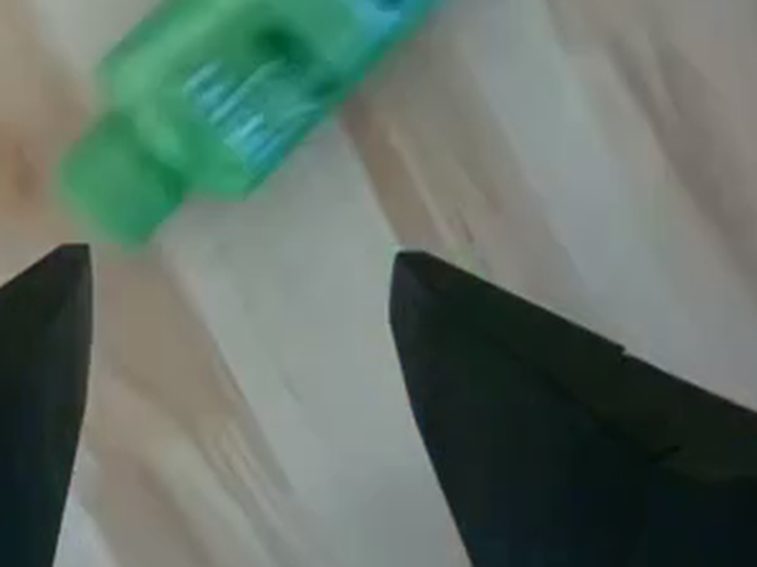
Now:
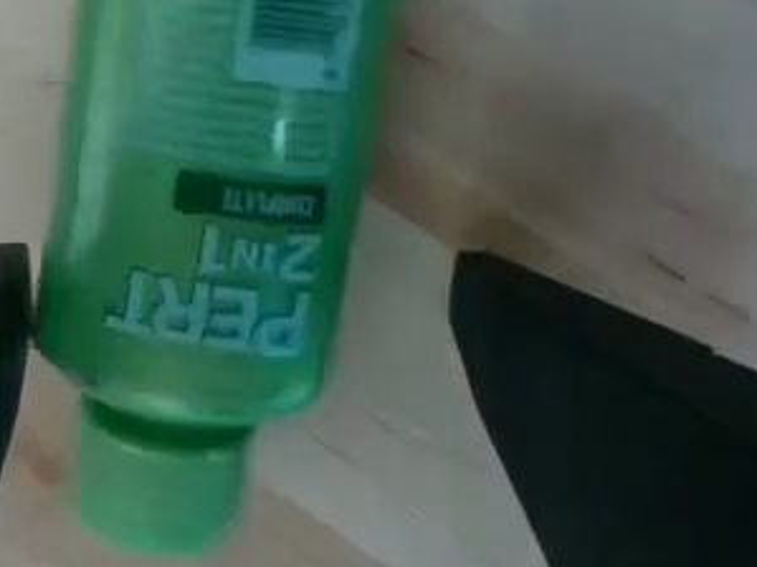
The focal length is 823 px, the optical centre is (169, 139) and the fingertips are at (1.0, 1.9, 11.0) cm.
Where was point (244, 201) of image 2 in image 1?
[300, 62]
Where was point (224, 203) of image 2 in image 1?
[291, 56]
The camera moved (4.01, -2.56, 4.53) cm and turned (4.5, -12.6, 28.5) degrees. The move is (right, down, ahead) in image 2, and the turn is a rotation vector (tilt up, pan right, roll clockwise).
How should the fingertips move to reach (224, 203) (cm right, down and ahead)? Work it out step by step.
In image 1: (291, 56)
Lens distortion: small
Corrected for the turn = (291, 56) rotated by (-4.5, 12.6, -28.5) degrees = (434, 20)
Disparity in x = 434 - 224 = 210 px
Pixels from centre = 434 - 169 = 265 px
Depth = (focal length * move right - pixels from centre * move ahead) / disparity = (823 * 4.01 - 265 * 4.53) / 210 = (3300.23 - 1200.45) / 210 = 2099.78 / 210 = 10.0 cm
Right of the camera = (x - centre x) * depth / focal length = (224 - 169) * 10.0 / 823 = 0.7 cm
Down from the camera = (y - centre y) * depth / focal length = (203 - 139) * 10.0 / 823 = 0.8 cm
Offset = (right, down, depth) - fingertips = (0.7, 0.8, 10.0) - (1.0, 1.9, 11.0) = (-0.3, -1.1, -1.0) cm
Between the fingers? maybe
